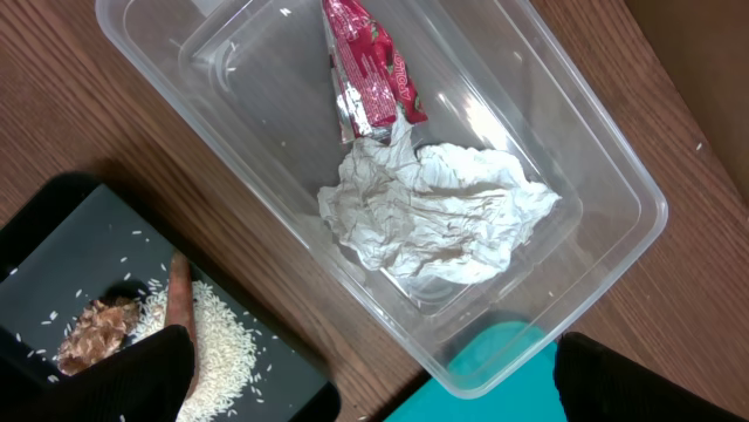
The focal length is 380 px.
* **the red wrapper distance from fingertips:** 21.4 cm.
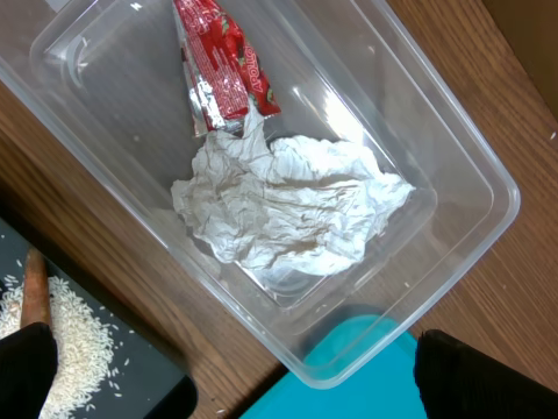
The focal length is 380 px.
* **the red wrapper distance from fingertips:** 21.7 cm.
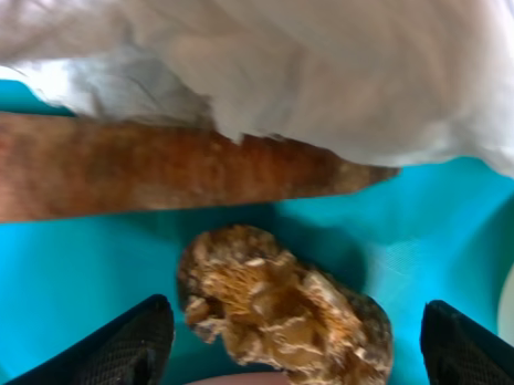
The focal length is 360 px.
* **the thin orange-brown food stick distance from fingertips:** 7.0 cm.
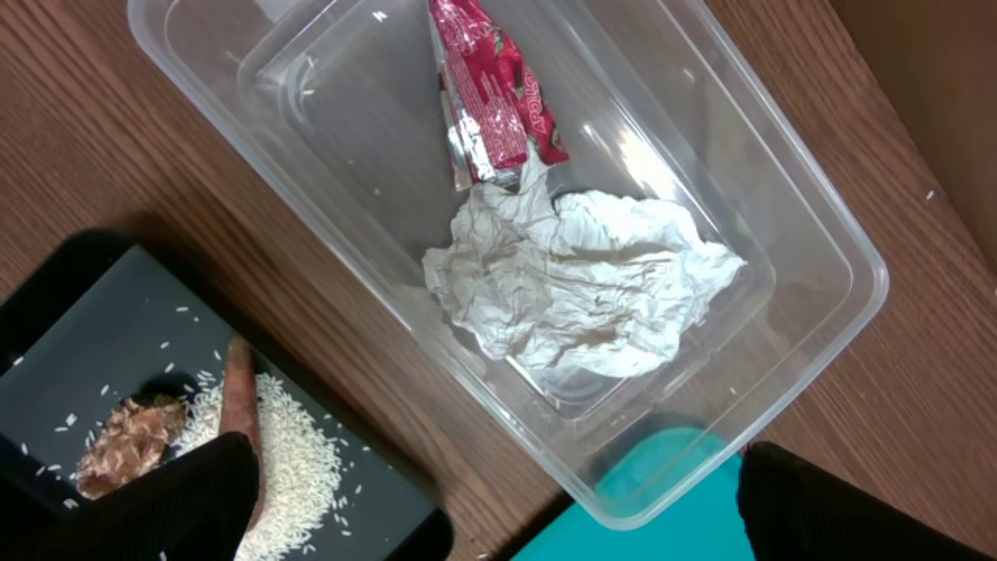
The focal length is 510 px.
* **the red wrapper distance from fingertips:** 21.6 cm.
